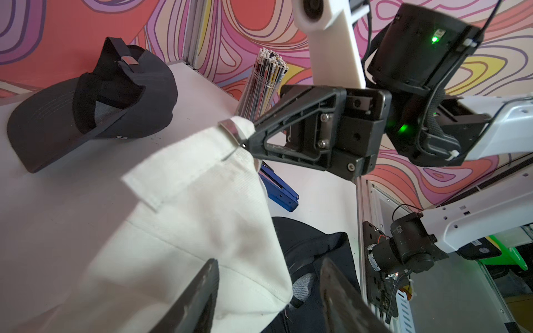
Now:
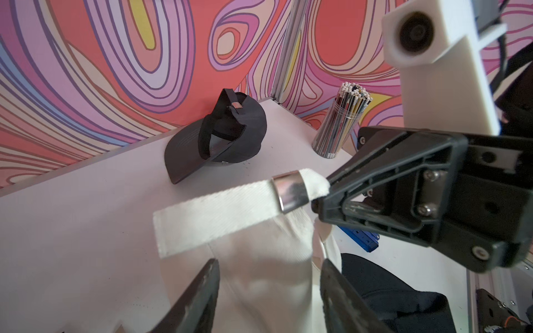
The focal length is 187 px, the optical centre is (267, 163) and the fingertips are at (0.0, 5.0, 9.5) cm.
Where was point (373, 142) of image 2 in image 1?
[288, 95]
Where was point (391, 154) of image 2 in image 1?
[298, 102]
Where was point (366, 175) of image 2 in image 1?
[280, 118]
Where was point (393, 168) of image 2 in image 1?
[299, 112]
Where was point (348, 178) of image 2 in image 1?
[267, 121]
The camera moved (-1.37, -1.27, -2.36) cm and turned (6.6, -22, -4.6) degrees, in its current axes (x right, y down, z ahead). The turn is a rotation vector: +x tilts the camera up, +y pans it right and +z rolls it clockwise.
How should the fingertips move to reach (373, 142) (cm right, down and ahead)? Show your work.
Same point in image 1: (288, 95)
Lens distortion: small
Corrected for the turn = (288, 95) rotated by (-6.6, 22, 4.6) degrees = (371, 117)
Shift in y = 117 - 142 = -25 px
Pixels from centre = 117 - 163 = -46 px
Depth = (focal length * move down - pixels from centre * move ahead) / shift = (187 * (-1.27) - (-46) * (-2.36)) / (-25) = (-237.49 - 108.56) / (-25) = -346.05 / (-25) = 13.8 cm
Right of the camera: about 7.8 cm
Down from the camera: about -1.4 cm
From the fingertips = (right, down, depth) - fingertips = (7.8, -1.4, 13.8) - (0.0, 5.0, 9.5) = (7.8, -6.4, 4.3) cm
Would closing now pinch that exact spot? no
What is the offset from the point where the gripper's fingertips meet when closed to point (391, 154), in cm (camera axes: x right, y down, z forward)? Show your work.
Same point in image 1: (298, 102)
Lens distortion: small, but non-square pixels can throw off triangulation
Estimated depth: about 11.3 cm
Right of the camera = (x - centre x) * depth / focal length = (391 - 267) * 11.3 / 187 = 7.5 cm
Down from the camera = (y - centre y) * depth / focal length = (154 - 163) * 11.3 / 187 = -0.5 cm
From the fingertips = (right, down, depth) - fingertips = (7.5, -0.5, 11.3) - (0.0, 5.0, 9.5) = (7.5, -5.5, 1.8) cm
Would closing now pinch that exact spot? no
